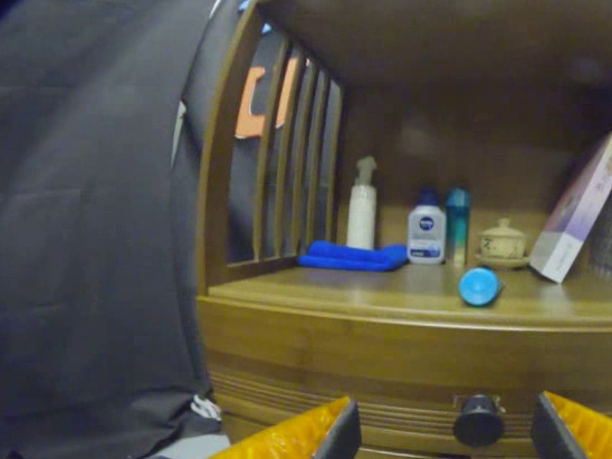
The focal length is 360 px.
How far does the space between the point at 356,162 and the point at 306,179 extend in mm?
130

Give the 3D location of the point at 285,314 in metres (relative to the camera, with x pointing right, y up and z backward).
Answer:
(-0.020, -0.079, -0.295)

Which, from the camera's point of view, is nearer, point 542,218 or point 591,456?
point 591,456

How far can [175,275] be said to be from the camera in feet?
3.98

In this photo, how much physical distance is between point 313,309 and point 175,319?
1059 millimetres

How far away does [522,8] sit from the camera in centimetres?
28.0

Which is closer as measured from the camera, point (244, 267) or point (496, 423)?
point (496, 423)

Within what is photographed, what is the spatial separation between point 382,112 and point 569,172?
1.164ft

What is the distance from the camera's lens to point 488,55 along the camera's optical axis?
16.41 inches

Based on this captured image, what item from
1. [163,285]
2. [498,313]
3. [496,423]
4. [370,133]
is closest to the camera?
[496,423]

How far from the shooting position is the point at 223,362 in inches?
12.78

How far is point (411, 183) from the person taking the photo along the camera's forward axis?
23.60 inches

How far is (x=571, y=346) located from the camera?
0.631ft

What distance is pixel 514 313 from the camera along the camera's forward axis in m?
0.24

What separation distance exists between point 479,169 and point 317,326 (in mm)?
437

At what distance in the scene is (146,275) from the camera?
1.11 m

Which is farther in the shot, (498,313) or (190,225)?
(190,225)

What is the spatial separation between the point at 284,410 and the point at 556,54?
596mm

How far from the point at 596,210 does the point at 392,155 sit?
14.41 inches

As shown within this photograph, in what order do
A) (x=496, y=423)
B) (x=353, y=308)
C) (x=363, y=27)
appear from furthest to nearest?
(x=363, y=27) → (x=353, y=308) → (x=496, y=423)

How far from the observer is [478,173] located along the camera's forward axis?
0.55 meters

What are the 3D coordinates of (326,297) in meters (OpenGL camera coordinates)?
(0.017, -0.069, -0.320)

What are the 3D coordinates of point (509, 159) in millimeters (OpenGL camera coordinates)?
(329, 145, -523)
